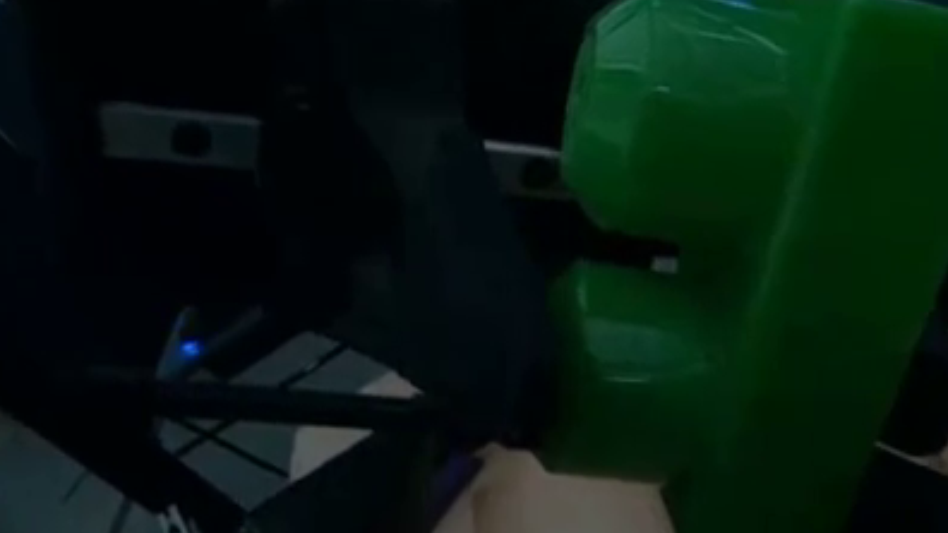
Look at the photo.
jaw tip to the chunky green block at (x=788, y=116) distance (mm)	53
